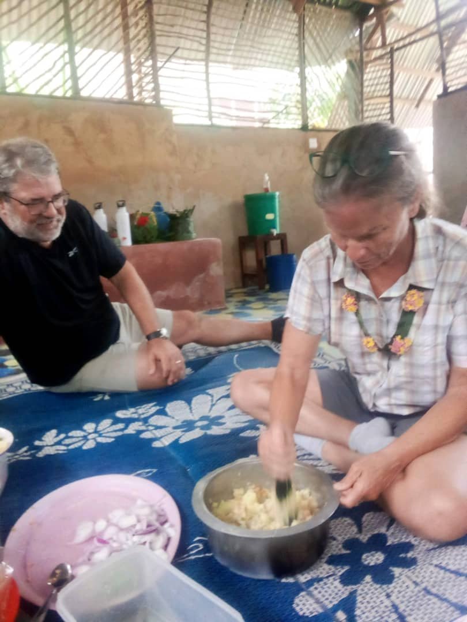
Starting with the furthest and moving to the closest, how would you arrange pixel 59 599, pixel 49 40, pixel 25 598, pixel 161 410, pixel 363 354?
pixel 49 40 → pixel 161 410 → pixel 363 354 → pixel 25 598 → pixel 59 599

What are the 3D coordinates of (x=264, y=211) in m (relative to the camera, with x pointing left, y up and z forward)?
(-0.25, 0.81, 3.86)

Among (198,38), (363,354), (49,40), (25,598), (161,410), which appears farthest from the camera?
(198,38)

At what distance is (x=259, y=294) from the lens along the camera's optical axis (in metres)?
3.72

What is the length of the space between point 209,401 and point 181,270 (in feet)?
5.31

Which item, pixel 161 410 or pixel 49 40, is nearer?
pixel 161 410

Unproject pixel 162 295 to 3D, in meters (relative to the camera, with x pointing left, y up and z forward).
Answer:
(0.46, 0.10, 3.07)

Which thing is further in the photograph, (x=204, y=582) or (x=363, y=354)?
(x=363, y=354)

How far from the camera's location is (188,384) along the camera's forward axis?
1838mm

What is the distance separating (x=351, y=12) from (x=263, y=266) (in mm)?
2601

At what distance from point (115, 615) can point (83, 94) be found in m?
3.26

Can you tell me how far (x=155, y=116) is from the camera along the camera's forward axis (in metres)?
3.38

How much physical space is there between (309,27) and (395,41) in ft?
2.48

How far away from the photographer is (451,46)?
396cm

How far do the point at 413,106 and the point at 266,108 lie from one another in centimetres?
221

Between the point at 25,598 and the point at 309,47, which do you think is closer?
the point at 25,598

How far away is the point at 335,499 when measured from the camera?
81cm

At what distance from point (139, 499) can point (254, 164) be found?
3557mm

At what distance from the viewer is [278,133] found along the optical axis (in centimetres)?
422

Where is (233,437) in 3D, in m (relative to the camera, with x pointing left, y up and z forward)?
(0.00, -0.36, 1.37)

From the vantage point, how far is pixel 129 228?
3016mm

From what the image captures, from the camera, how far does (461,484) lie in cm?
82

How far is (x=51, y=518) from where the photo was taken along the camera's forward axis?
0.98m
